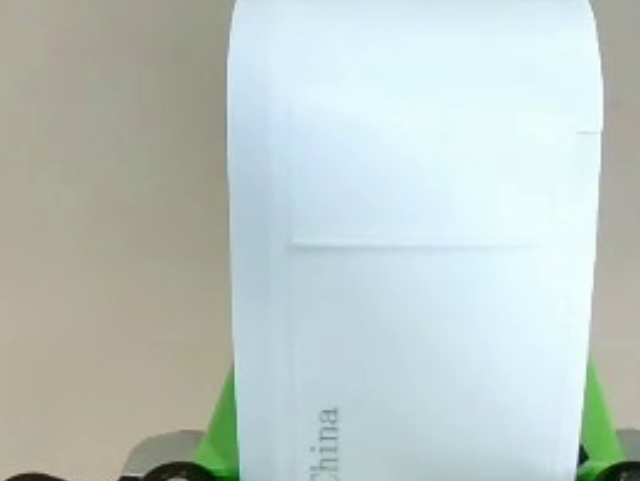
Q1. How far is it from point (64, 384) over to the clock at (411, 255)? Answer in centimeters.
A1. 33.5 cm

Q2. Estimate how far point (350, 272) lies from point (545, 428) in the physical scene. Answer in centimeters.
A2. 3.2 cm

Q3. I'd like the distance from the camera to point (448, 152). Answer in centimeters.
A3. 9.8 cm

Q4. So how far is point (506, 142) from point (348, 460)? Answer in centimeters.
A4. 4.3 cm

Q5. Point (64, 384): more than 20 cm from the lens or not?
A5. yes

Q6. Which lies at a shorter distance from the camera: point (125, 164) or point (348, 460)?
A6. point (348, 460)

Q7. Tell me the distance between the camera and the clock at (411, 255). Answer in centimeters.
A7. 10.1 cm

